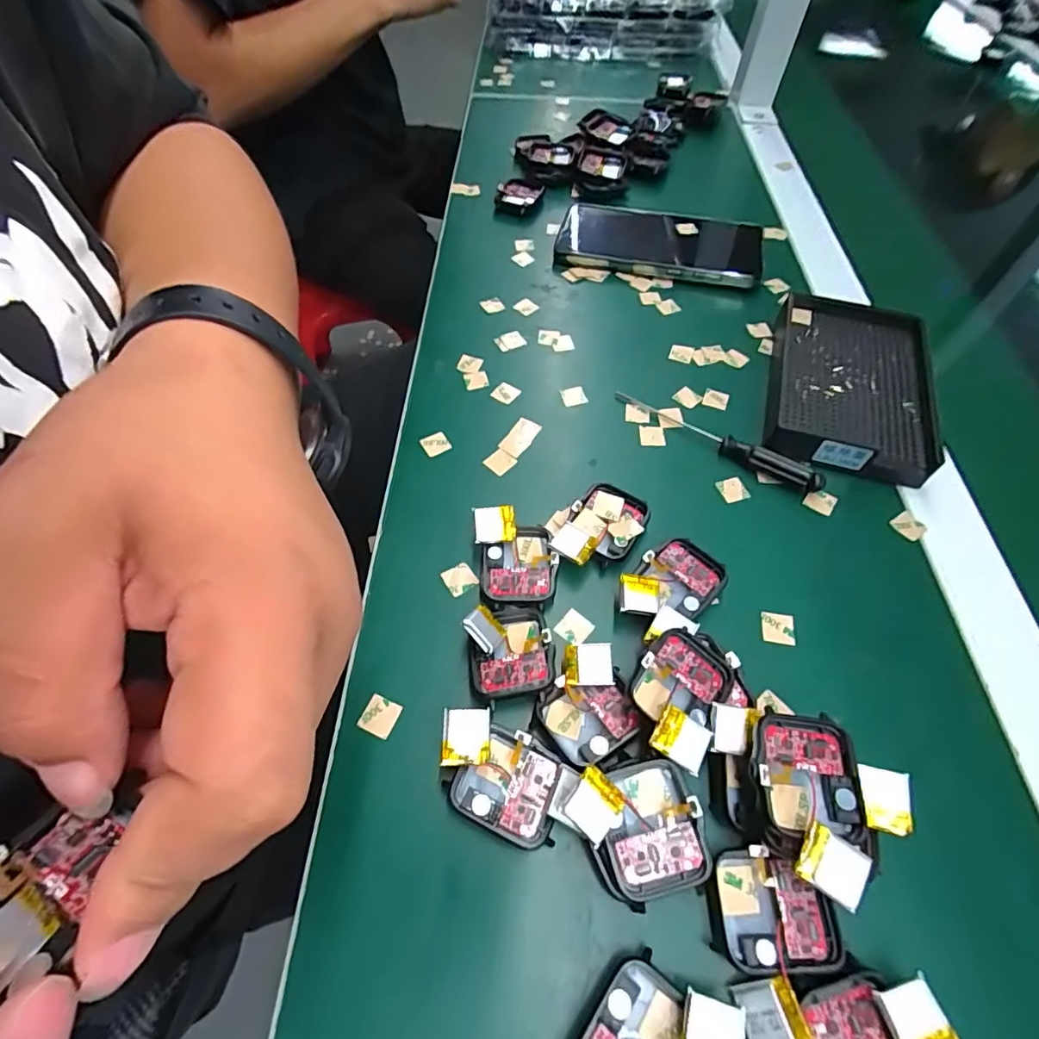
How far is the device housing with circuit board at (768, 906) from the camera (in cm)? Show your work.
Endpoints: (717, 912), (834, 912)
Physical size ≈ 4.3 cm
Size in the image = 834 - 717 = 117 px
Focal length ≈ 530 px
Depth = focal length × physical size / size in the image = 530 × 4.3 / 117 = 19.5 cm
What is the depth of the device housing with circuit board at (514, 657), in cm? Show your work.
Endpoints: (510, 609), (510, 698)
Physical size ≈ 4.2 cm
Size in the image = 698 - 609 = 89 px
Depth = focal length × physical size / size in the image = 530 × 4.2 / 89 = 25.0 cm
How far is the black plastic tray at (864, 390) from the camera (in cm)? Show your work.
Endpoints: (853, 303), (853, 475)
Physical size ≈ 11.1 cm
Size in the image = 475 - 303 = 172 px
Depth = focal length × physical size / size in the image = 530 × 11.1 / 172 = 34.2 cm
